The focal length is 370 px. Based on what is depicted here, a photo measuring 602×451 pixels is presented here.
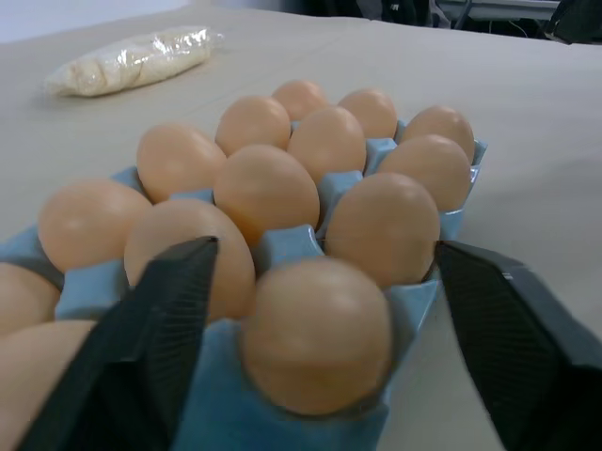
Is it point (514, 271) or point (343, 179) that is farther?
point (343, 179)

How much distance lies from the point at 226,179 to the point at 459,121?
0.419 ft

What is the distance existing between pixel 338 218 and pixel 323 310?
52mm

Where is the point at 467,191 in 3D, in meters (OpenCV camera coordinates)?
(0.074, -0.016, 0.164)

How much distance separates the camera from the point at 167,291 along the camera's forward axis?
6.9cm

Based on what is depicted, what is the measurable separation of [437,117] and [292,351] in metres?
0.15

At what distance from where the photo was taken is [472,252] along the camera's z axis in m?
0.09

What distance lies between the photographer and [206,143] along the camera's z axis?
169 millimetres

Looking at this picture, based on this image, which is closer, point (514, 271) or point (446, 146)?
point (514, 271)

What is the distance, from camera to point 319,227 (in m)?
0.15

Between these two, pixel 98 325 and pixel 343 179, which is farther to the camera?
pixel 343 179

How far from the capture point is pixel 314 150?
17.5 centimetres

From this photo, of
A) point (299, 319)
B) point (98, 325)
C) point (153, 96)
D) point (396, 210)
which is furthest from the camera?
point (153, 96)

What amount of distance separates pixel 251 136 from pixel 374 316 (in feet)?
0.40

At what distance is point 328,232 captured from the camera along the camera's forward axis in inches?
5.46

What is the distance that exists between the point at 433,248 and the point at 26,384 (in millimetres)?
118

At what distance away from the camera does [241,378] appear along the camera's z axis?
0.297 ft

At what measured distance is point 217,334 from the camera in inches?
3.62

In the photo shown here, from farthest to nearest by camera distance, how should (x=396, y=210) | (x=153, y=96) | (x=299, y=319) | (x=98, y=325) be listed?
(x=153, y=96)
(x=396, y=210)
(x=299, y=319)
(x=98, y=325)

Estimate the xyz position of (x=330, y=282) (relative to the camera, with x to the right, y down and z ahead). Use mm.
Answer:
(8, 14, 96)

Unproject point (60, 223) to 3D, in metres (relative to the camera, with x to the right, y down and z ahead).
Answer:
(-0.084, -0.001, 0.128)

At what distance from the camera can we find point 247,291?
0.11 metres

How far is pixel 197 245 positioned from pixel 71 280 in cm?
5.4
